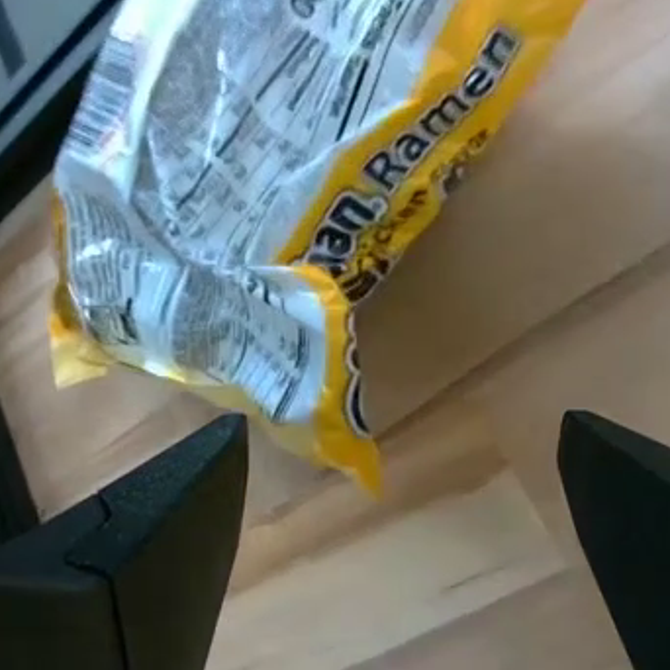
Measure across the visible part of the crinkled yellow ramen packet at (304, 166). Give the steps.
Real span ≈ 7.7 cm
Edges: (90, 73), (431, 221)
Span in the image = √((431 − 90)² + (221 − 73)²) = 372 px
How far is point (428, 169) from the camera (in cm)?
11.7
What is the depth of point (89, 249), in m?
0.13
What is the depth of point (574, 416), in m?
0.10
